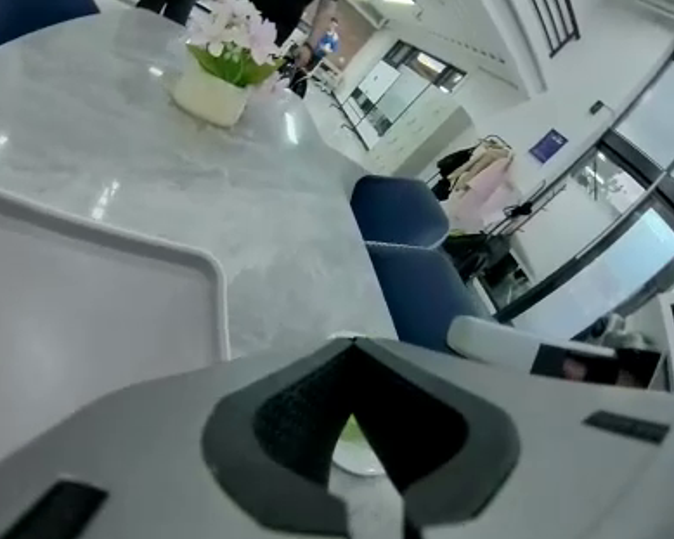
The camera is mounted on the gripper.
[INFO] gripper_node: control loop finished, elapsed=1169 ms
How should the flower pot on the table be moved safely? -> Grip the pot by its sides and keep it upright so the flowers aren't crushed.
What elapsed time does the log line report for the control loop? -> The log line reports an elapsed time of 1169 ms.
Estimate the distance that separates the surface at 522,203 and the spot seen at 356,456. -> 333.7 cm.
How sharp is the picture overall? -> Rather soft and slightly blurry
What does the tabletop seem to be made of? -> Polished marble or a marble-look material
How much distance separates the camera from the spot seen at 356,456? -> 24.9 cm.
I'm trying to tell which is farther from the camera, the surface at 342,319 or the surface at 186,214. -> The surface at 342,319.
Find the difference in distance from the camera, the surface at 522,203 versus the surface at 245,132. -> 218.0 cm.
